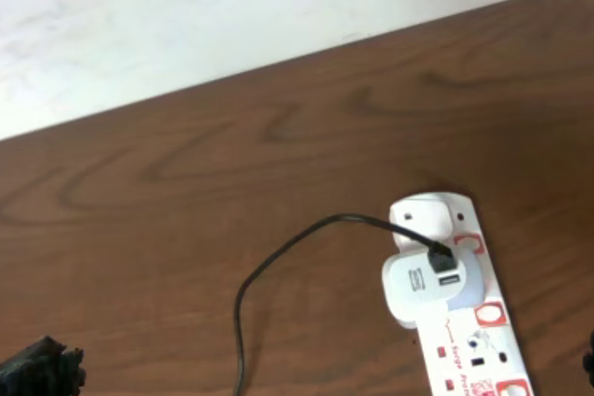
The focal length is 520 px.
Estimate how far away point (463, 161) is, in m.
0.460
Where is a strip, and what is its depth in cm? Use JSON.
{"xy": [477, 377], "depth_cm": 35.2}
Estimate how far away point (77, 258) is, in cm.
52.4
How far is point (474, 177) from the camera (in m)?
0.450
